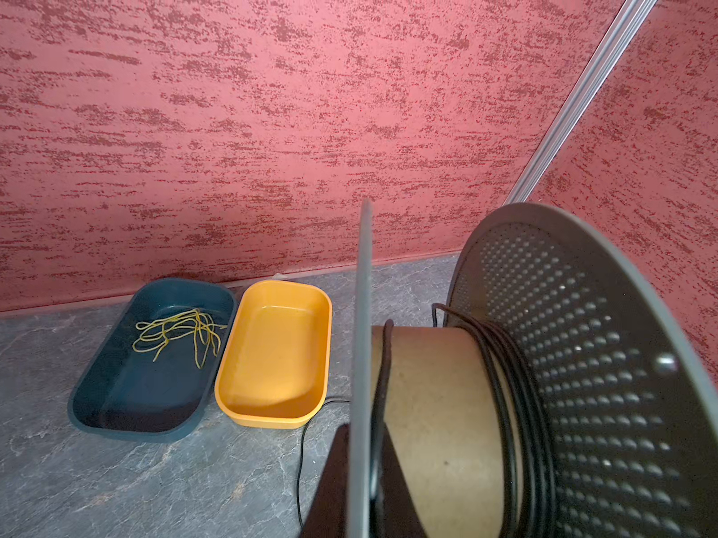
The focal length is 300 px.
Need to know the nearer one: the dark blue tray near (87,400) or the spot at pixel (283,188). the dark blue tray near (87,400)
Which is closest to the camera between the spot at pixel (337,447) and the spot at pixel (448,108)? the spot at pixel (337,447)
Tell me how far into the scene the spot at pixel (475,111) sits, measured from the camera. about 59.3 cm
